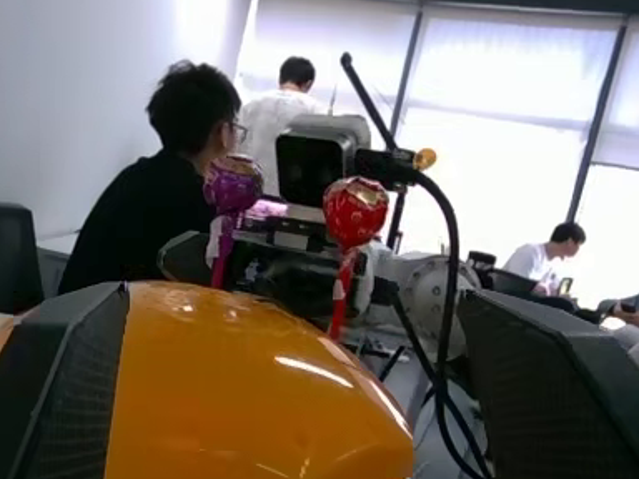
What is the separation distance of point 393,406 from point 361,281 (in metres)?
0.10

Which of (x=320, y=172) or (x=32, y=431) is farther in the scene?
(x=320, y=172)

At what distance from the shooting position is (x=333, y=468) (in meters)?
0.17

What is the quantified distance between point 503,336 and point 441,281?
1.034 ft

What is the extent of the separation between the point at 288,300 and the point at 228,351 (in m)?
0.11

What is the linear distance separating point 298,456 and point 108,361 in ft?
0.31

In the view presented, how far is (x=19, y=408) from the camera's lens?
2.43 inches

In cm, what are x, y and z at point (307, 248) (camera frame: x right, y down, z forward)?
(-0.7, 0.5, 31.5)

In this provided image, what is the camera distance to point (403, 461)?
7.73 inches

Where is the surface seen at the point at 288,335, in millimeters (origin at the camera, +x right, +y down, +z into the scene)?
(-10, 30, 208)

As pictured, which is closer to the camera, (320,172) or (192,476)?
(192,476)

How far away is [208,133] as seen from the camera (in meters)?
1.33

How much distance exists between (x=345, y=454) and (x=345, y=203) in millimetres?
120

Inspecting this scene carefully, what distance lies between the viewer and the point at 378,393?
0.694 ft

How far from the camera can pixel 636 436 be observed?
6.5cm

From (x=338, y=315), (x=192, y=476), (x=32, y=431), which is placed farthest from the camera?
(x=338, y=315)

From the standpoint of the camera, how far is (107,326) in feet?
0.29

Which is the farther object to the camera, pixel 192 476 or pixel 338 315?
pixel 338 315

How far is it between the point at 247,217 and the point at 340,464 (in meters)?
0.18

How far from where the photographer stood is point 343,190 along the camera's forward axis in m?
0.28

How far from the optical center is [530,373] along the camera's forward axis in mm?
83

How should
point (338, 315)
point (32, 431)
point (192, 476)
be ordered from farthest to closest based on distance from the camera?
point (338, 315) → point (192, 476) → point (32, 431)

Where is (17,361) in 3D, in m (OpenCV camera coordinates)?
(-0.033, 0.013, 0.068)
